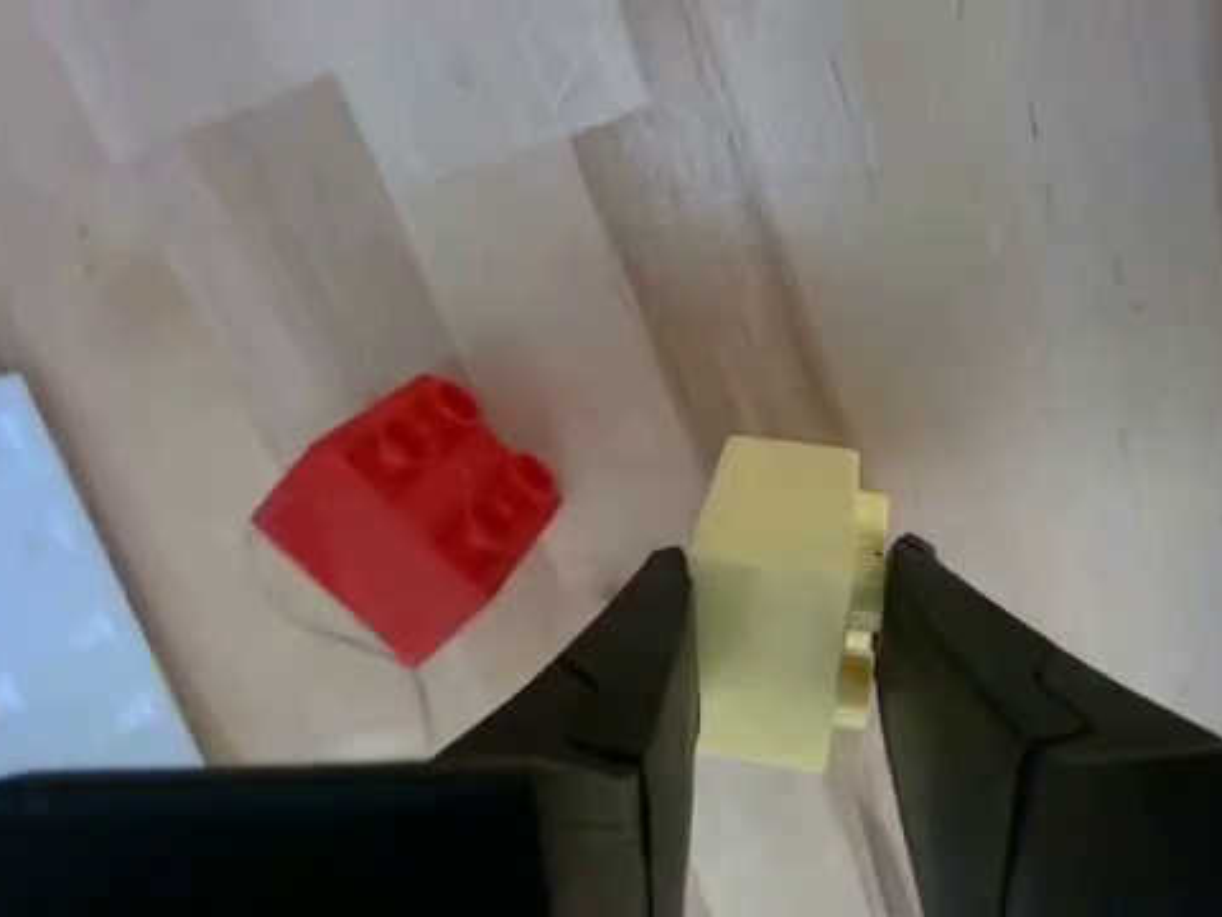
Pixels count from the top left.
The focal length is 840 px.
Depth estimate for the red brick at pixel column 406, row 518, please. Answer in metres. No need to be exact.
It's roughly 0.11 metres from the lens.
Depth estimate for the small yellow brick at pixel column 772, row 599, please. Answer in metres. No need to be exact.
It's roughly 0.10 metres from the lens.
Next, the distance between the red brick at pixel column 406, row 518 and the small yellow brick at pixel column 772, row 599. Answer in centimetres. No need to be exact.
My estimate is 5 centimetres.
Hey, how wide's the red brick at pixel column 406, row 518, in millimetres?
Something like 31 millimetres.
